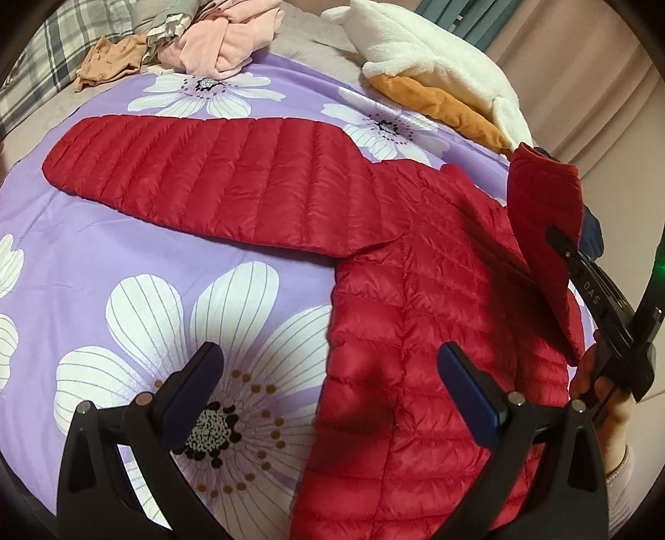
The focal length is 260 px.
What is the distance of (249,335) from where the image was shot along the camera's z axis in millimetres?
169

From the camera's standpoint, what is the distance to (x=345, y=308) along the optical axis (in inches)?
7.39

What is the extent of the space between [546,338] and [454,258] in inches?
8.44

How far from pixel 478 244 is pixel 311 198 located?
23.0cm

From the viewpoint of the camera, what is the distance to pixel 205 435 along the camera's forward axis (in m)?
0.123

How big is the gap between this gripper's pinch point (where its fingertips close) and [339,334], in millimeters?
46

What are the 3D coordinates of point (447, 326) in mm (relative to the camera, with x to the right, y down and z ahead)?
(99, 48, 203)

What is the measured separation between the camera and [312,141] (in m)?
0.223

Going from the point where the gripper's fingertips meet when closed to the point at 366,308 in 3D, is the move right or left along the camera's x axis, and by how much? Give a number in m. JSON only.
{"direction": "right", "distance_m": 0.025}

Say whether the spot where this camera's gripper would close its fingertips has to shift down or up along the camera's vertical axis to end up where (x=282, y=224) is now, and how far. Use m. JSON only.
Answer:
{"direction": "up", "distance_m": 0.070}

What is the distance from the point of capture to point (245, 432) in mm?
134

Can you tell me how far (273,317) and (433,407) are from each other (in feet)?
0.463

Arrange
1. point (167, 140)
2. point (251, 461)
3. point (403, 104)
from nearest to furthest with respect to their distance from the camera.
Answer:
point (251, 461) → point (167, 140) → point (403, 104)

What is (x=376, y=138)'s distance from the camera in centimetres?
37.2

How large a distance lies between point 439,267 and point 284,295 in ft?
0.485

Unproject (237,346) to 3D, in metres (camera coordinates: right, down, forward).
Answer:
(-0.066, 0.052, 0.162)

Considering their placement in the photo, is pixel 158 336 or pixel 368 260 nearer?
pixel 158 336

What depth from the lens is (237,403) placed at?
142mm

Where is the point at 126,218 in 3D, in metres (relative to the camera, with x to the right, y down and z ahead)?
(-0.183, -0.047, 0.167)

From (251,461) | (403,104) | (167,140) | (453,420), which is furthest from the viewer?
(403,104)

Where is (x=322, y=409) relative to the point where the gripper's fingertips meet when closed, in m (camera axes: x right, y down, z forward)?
(-0.007, 0.057, 0.021)

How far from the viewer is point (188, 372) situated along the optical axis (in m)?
0.079

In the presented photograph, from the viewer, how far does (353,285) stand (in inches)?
7.85

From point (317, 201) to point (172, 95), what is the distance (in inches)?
13.09

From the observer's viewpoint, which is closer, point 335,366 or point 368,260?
point 335,366

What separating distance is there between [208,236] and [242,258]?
3.7 centimetres

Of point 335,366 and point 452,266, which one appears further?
point 452,266
